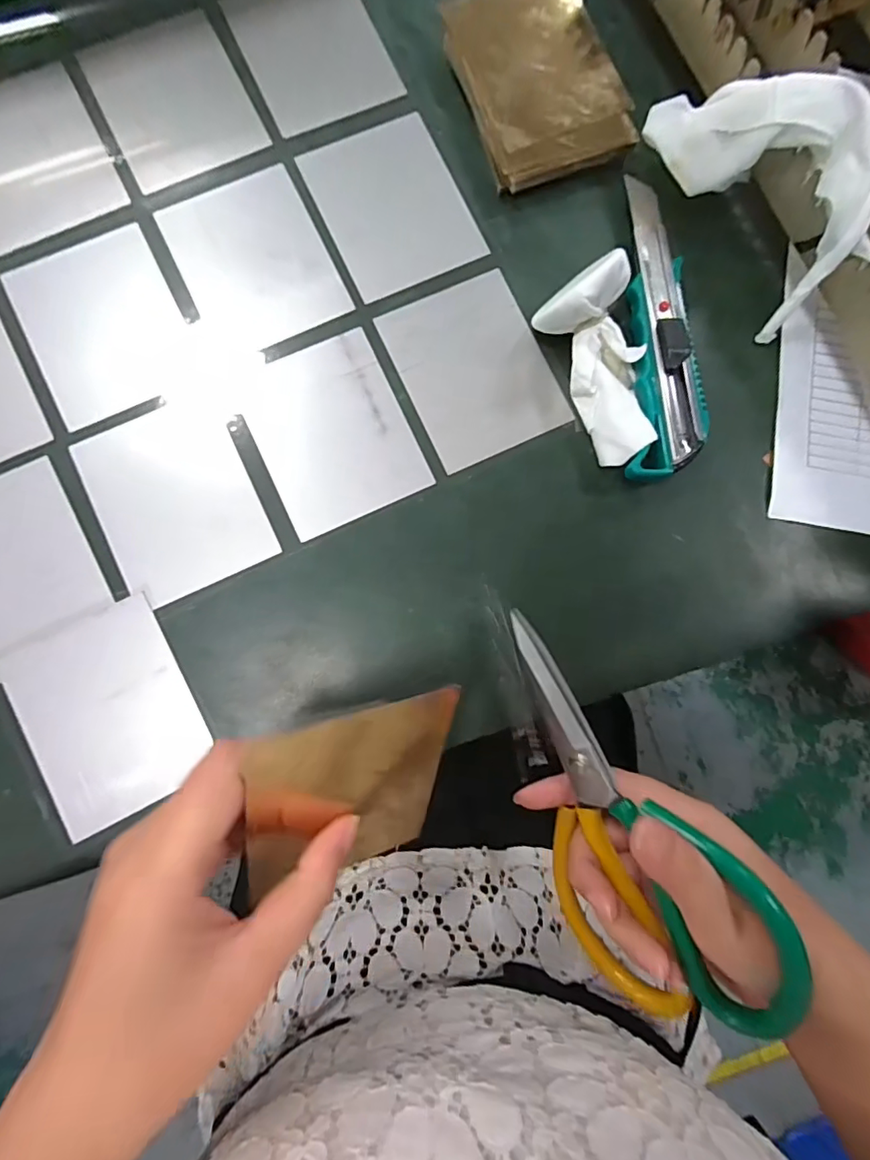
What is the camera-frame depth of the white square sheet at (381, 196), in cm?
29.9
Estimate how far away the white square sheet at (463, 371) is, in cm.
29.1
